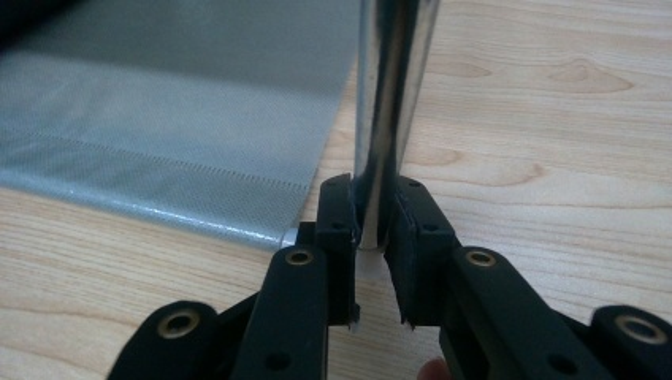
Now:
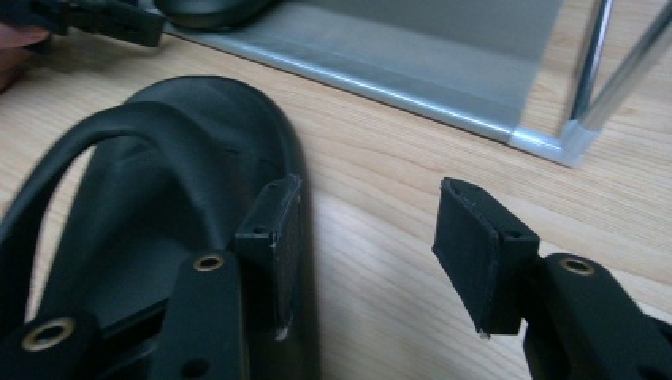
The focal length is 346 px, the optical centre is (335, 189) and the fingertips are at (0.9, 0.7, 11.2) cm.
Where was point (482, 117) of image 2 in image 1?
[243, 221]
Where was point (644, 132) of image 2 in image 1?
[474, 189]
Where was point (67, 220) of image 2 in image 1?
out of view
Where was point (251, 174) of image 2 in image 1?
out of view
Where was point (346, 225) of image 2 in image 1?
out of view
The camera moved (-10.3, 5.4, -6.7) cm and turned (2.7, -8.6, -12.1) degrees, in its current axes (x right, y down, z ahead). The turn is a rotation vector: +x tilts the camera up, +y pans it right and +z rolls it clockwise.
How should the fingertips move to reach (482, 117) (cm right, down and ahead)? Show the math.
In image 1: (243, 221)
Lens distortion: small
Without the rotation = (243, 221) rotated by (-2.7, 8.6, 12.1) degrees = (290, 222)
Parallax in x = 290 - 482 = -192 px
Pixels from centre = 290 - 335 = -45 px
Depth = (focal length × move right - pixels from centre × move ahead) / parallax = (346 × (-10.3) - (-45) × (-6.7)) / (-192) = (-3563.8 - 301.5) / (-192) = -3865.3 / (-192) = 20.1 cm
Right of the camera = (x - centre x) × depth / focal length = (482 - 335) × 20.1 / 346 = 8.5 cm
Down from the camera = (y - centre y) × depth / focal length = (117 - 189) × 20.1 / 346 = -4.2 cm
Offset = (right, down, depth) - fingertips = (8.5, -4.2, 20.1) - (0.9, 0.7, 11.2) = (7.6, -4.9, 8.9) cm
Between the fingers? no
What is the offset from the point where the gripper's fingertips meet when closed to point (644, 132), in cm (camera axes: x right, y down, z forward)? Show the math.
In image 1: (474, 189)
Lens distortion: small
Without the rotation = (474, 189) rotated by (-2.7, 8.6, 12.1) degrees = (534, 243)
Parallax in y = 243 - 132 = 111 px
Pixels from centre = 243 - 189 = 54 px
Depth = (focal length × move down - pixels from centre × move ahead) / parallax = (346 × 5.4 - 54 × (-6.7)) / 111 = (1868.4 - (-361.8)) / 111 = 2230.2 / 111 = 20.1 cm
Right of the camera ≈ 18.1 cm
Down from the camera ≈ -3.4 cm
Offset = (right, down, depth) - fingertips = (18.1, -3.4, 20.1) - (0.9, 0.7, 11.2) = (17.2, -4.1, 8.9) cm
Between the fingers? no
